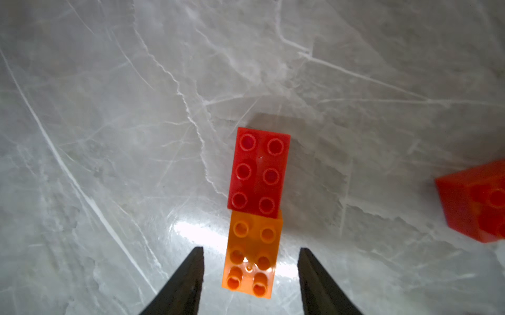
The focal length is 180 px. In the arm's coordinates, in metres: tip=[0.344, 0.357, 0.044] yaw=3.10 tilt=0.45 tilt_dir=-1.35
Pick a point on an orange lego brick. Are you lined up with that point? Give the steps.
Orange lego brick: at (255, 231)
Where the gripper would land: (254, 245)
Offset right in the picture ≈ 0.001 m
Offset up in the picture ≈ 0.008 m
Picture right, in the arm's axes = (cos(yaw), sin(yaw)) = (cos(3.10), sin(3.10)) = (-0.999, 0.042)
Picture up, in the arm's axes = (-sin(yaw), cos(yaw)) = (-0.042, -0.999)
Move = offset right × picture right + offset up × picture up = 0.001 × (-0.999, 0.042) + 0.008 × (-0.042, -0.999) = (-0.001, -0.008) m
Target = tip + move = (0.344, 0.357) + (-0.001, -0.008) = (0.343, 0.349) m
Distance to move = √((-0.001)² + (-0.008)²) = 0.008 m
Lined up (within 0.02 m)? 0.008 < 0.02, so yes
